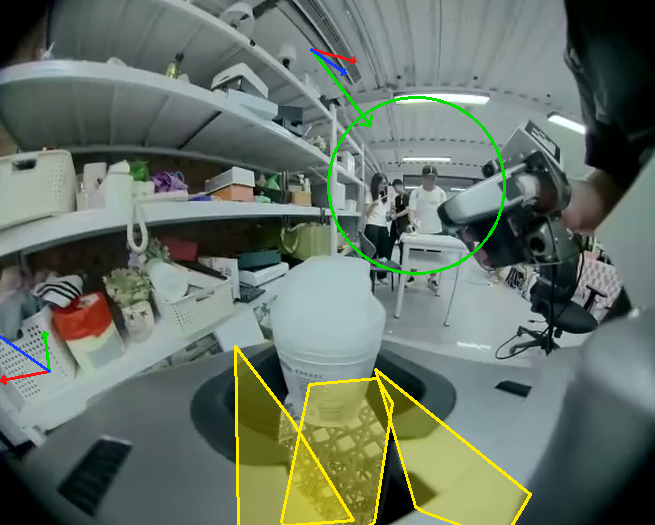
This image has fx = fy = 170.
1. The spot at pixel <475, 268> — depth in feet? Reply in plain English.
The spot at pixel <475, 268> is at a depth of 9.4 feet.
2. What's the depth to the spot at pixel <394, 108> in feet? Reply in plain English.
From where the picture was taken, the spot at pixel <394, 108> is about 6.7 feet away.
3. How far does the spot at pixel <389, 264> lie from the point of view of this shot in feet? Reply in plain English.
From where the picture was taken, the spot at pixel <389, 264> is about 6.1 feet away.
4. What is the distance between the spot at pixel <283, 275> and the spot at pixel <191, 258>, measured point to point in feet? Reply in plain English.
Going straight from the spot at pixel <283, 275> to the spot at pixel <191, 258> covers 1.6 feet.
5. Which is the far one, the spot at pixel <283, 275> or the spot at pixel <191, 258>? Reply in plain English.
Of the spot at pixel <283, 275> and the spot at pixel <191, 258>, the one with the larger depth is the spot at pixel <283, 275>.
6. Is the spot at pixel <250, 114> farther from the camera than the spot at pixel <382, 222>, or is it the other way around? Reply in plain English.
For the spot at pixel <250, 114> versus the spot at pixel <382, 222>, the deeper object is the spot at pixel <382, 222>.
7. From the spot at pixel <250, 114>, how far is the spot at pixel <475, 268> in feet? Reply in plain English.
Going straight from the spot at pixel <250, 114> to the spot at pixel <475, 268> covers 13.8 feet.
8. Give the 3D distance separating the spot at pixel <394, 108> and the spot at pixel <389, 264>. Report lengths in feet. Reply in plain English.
The direct distance between the spot at pixel <394, 108> and the spot at pixel <389, 264> works out to 8.5 feet.
